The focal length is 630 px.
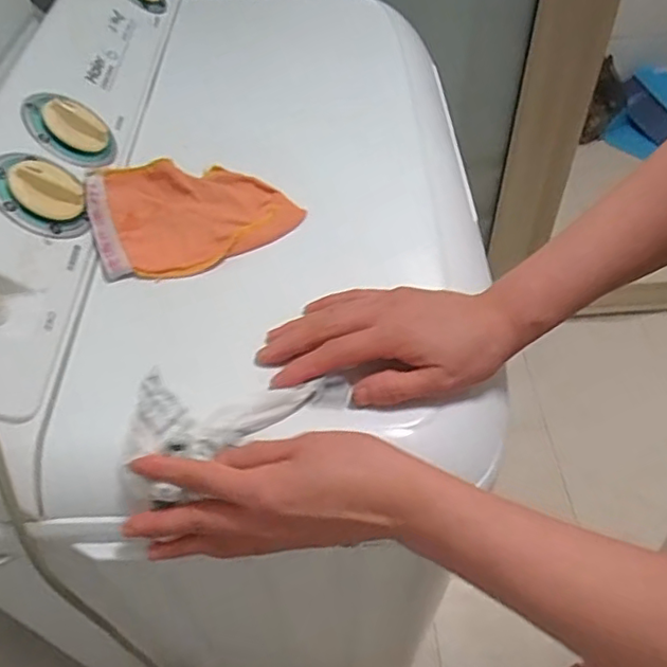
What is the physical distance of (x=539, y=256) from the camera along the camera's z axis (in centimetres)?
41.0

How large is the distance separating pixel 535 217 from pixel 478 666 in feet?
2.68

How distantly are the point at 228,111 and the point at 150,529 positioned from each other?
567 millimetres

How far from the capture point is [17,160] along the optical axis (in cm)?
47.8

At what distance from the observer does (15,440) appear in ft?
1.24

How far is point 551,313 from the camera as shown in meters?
0.40

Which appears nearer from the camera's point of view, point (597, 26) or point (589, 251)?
point (589, 251)

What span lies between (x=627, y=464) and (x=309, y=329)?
118.2cm

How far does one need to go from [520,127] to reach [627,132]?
0.99 m

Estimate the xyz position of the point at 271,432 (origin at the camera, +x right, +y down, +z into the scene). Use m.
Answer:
(-0.039, 0.062, 0.396)

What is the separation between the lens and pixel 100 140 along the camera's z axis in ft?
1.76

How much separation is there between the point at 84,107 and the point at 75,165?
6.3 centimetres

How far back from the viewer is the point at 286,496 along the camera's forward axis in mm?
333

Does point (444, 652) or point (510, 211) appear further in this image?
point (510, 211)

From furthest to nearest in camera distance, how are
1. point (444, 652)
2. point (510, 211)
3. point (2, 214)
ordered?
point (510, 211) → point (444, 652) → point (2, 214)

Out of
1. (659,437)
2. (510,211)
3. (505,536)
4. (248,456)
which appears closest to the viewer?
(505,536)

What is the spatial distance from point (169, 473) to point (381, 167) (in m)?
0.65

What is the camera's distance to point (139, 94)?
2.099 ft

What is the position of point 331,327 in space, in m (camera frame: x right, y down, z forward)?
(-0.001, -0.004, 0.408)

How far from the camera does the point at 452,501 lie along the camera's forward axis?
310 millimetres

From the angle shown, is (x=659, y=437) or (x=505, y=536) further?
(x=659, y=437)

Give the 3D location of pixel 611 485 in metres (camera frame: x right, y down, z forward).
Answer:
(0.590, 0.323, 1.347)

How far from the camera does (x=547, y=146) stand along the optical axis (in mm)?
1174
